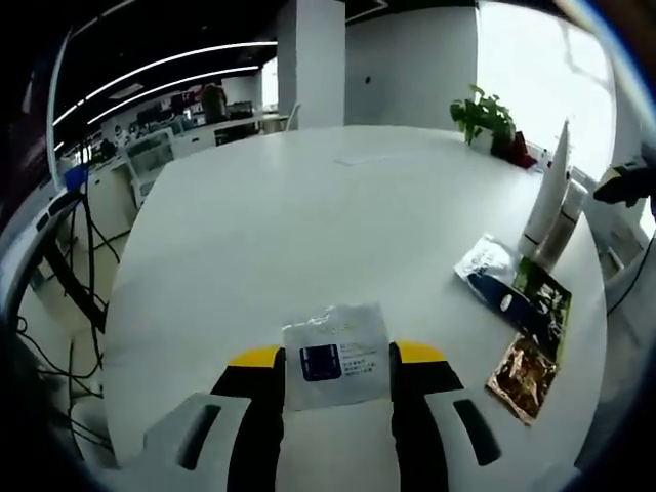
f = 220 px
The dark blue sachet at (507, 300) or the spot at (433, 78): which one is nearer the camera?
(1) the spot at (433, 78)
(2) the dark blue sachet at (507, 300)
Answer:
2
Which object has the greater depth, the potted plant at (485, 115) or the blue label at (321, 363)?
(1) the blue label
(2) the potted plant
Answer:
2
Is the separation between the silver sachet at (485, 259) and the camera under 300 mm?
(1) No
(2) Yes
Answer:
2
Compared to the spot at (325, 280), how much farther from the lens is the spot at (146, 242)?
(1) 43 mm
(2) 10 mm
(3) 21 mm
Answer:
1
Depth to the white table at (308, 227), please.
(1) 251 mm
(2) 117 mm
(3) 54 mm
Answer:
1
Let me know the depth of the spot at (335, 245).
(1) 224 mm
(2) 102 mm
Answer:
1
